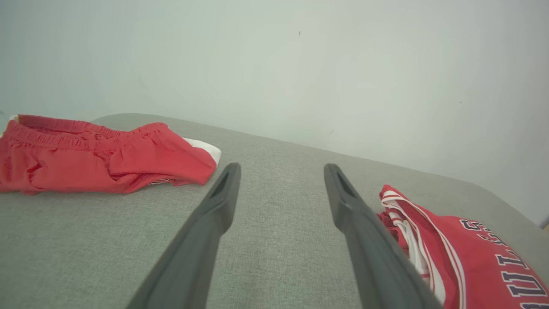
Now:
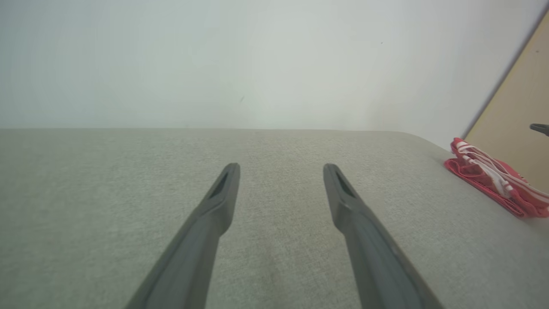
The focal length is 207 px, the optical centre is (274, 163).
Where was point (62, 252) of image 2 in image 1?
[264, 181]
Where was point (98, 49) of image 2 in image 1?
[257, 88]
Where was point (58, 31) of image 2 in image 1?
[240, 77]
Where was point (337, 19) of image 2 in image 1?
[424, 79]
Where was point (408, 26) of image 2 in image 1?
[496, 88]
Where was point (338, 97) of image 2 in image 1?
[416, 140]
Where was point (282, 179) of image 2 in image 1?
[358, 183]
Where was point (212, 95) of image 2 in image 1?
[314, 124]
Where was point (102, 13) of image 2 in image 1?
[265, 69]
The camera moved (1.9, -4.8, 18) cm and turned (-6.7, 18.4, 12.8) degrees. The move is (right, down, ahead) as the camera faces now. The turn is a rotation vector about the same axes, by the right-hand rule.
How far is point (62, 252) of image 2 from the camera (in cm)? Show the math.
Same point in image 1: (264, 181)
Lens distortion: too large to triangulate
Depth by eye ≈ 11.9 cm
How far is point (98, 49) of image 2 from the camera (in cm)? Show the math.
Same point in image 1: (257, 88)
Lens distortion: too large to triangulate
Depth by eye ≈ 34.1 cm
